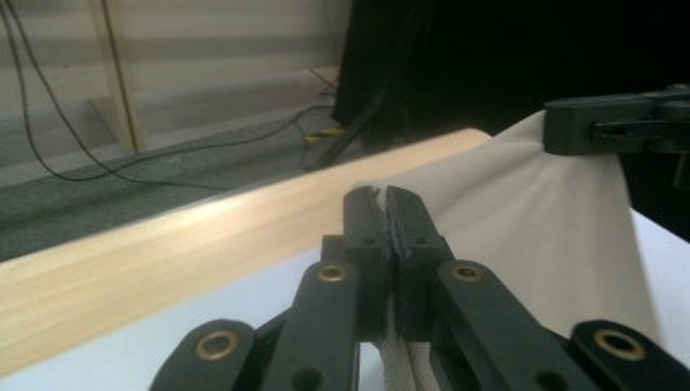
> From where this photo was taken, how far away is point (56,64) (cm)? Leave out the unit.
100.6
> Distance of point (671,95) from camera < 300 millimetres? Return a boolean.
True
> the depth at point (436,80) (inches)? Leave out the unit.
50.2
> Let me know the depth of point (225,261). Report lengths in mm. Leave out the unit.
287
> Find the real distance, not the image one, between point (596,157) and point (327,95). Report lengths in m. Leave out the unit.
1.964
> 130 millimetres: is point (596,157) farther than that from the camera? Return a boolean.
True
